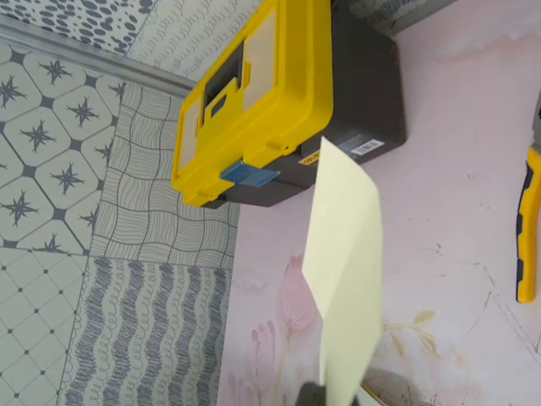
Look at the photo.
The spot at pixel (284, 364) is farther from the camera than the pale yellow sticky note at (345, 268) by 50.6 centimeters.
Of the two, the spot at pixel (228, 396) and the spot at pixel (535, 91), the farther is the spot at pixel (228, 396).
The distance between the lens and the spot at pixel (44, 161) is 74.1 centimeters.
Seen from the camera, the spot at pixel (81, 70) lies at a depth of 77.7 centimeters.
